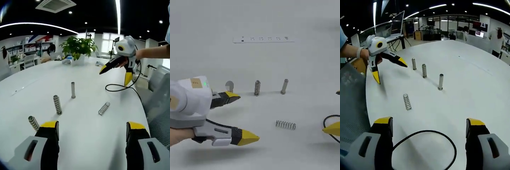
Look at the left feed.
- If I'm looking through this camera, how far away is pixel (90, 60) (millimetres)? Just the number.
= 1147
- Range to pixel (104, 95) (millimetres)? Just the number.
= 286
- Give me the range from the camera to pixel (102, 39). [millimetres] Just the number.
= 4686
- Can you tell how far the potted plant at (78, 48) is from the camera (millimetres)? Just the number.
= 687
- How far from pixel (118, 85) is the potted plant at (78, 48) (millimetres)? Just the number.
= 546
